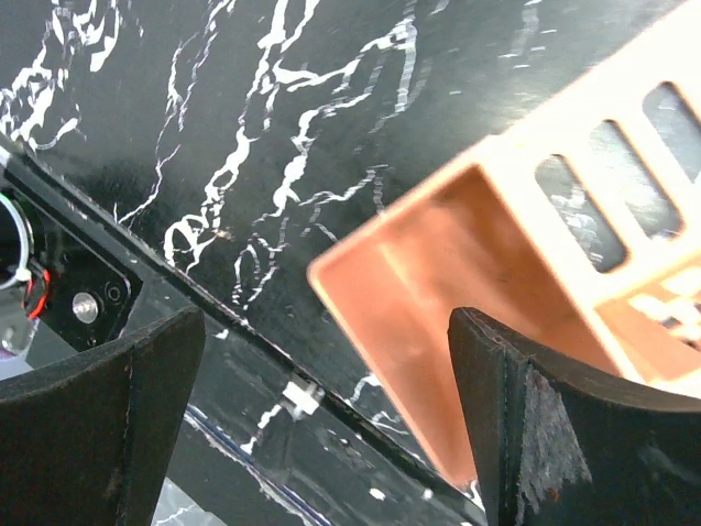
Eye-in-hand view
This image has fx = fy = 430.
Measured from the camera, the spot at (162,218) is 254 millimeters away.
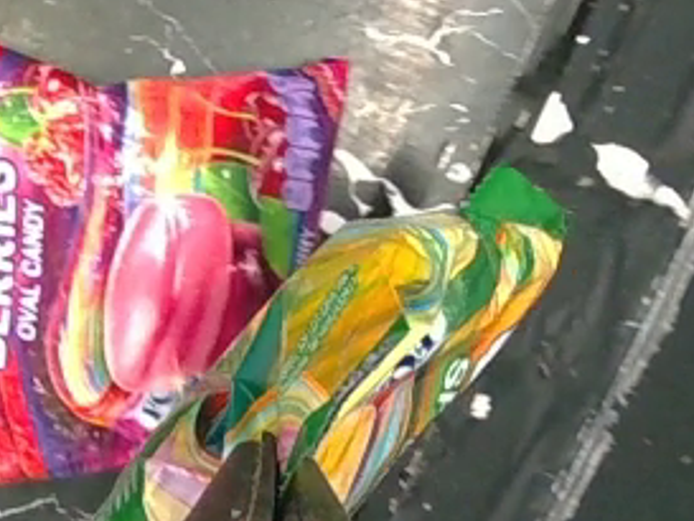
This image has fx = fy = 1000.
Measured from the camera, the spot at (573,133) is 323 millimeters away.
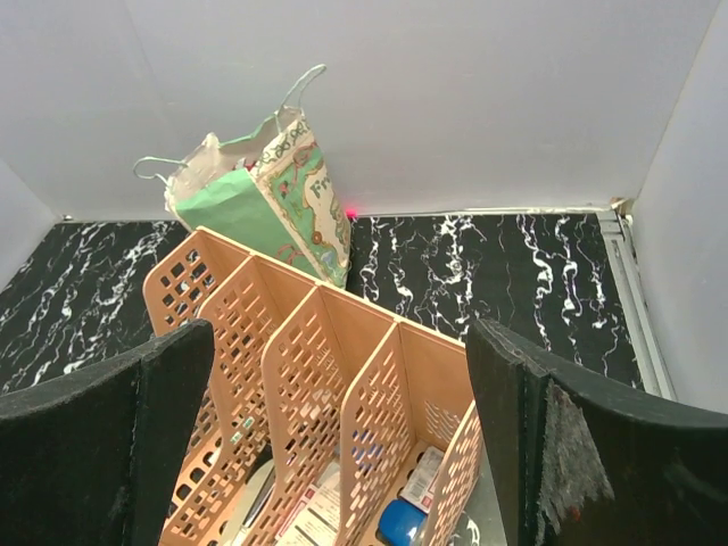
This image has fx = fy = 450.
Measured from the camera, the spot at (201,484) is 480 millimeters away.
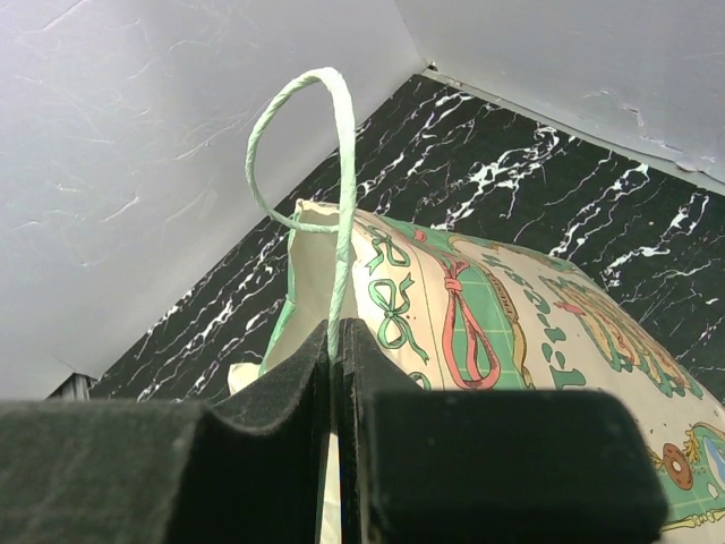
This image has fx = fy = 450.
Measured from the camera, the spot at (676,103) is 387 millimeters away.
